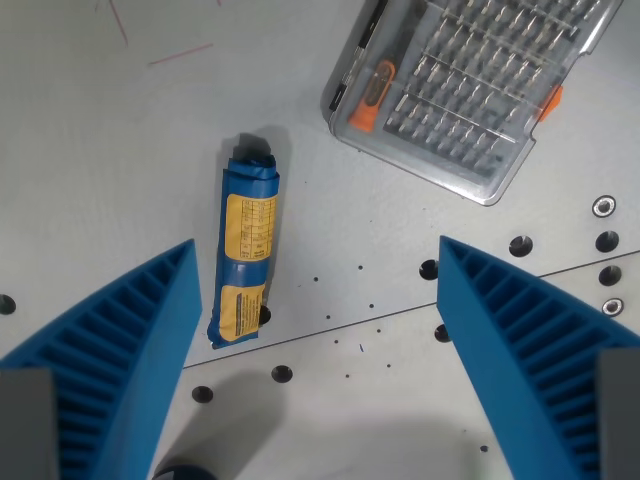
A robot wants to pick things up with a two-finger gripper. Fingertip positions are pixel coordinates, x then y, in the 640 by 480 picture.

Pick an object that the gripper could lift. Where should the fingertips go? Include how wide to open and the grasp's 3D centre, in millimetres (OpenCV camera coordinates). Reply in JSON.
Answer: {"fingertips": [[203, 245], [284, 255]], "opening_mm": 60, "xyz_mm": [-59, 3, 452]}

